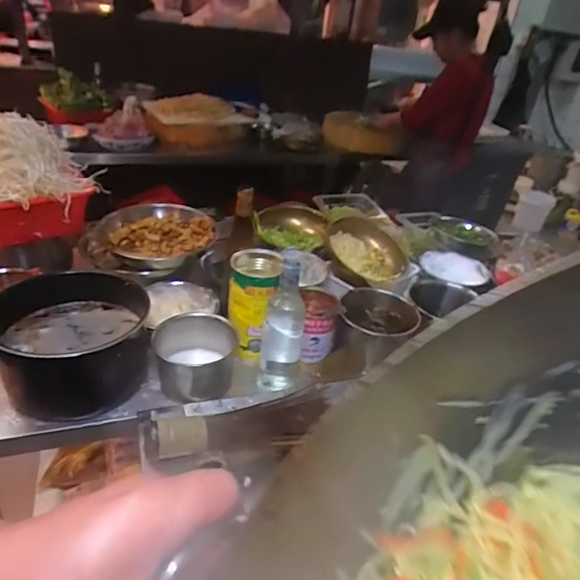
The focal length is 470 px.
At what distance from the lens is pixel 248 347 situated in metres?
0.859

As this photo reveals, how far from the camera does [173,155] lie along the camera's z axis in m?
1.807

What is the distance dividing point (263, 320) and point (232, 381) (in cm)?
15.5

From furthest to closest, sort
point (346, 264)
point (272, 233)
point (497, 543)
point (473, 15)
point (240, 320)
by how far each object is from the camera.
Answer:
point (473, 15), point (272, 233), point (346, 264), point (240, 320), point (497, 543)

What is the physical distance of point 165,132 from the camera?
5.507ft

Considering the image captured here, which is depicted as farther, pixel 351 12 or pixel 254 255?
pixel 351 12

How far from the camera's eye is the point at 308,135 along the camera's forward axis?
1799mm

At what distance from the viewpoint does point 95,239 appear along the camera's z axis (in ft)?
3.392

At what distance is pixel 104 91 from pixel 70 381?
117.6 centimetres

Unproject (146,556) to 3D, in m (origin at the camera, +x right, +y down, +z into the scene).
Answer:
(-0.055, 0.102, 0.180)

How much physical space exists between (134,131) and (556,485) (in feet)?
5.596

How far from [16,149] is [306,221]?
2.184 feet

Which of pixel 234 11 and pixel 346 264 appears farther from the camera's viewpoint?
pixel 234 11

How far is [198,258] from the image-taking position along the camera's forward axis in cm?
107.7

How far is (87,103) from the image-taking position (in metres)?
1.714

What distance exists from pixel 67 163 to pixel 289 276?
18.89 inches

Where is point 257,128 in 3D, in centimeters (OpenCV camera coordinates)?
(-13.3, -65.6, 190.1)

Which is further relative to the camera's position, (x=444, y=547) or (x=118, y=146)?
(x=118, y=146)

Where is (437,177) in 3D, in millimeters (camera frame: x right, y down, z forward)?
(560, -428, 1779)

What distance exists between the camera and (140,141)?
1.726 m

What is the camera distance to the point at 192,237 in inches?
41.18

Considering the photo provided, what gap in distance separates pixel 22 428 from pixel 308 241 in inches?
28.70

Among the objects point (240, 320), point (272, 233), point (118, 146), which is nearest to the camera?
point (240, 320)
